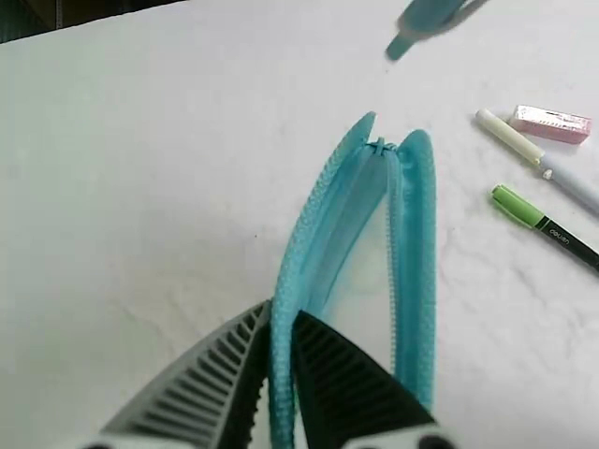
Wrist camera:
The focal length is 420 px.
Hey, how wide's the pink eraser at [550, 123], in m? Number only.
0.024
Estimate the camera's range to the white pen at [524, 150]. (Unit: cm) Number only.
35.2
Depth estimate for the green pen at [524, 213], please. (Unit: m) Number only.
0.326
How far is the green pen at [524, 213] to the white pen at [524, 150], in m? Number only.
0.061
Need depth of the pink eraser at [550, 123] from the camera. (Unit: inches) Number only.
13.7
